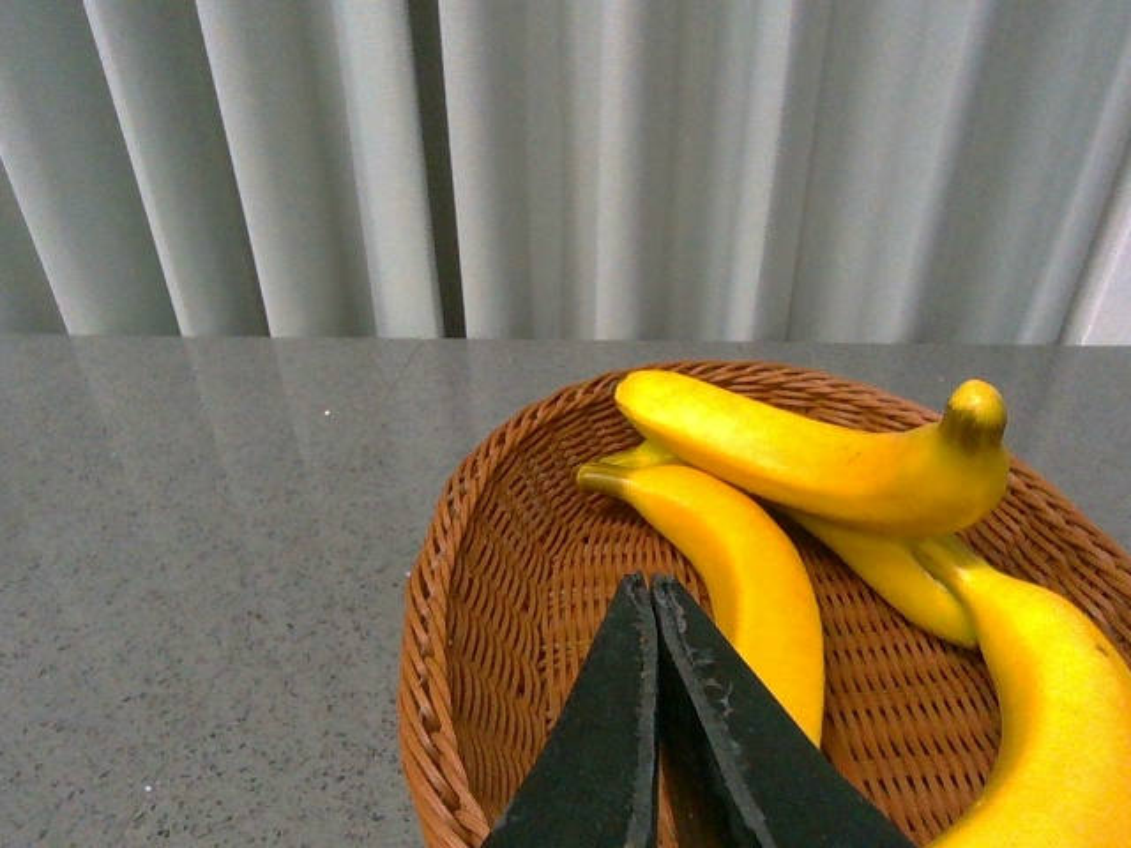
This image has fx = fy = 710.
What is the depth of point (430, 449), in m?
0.447
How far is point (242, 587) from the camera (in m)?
0.336
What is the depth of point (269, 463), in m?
0.433
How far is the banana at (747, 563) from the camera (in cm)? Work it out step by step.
Real size ≈ 4.2 cm
Edge pixels: (710, 598), (783, 532)
Apparent size = sqrt((783 - 710)^2 + (598 - 532)^2) = 98 px
Distance = focal length * real size / apparent size = 710 * 4.2 / 98 = 30.4 cm
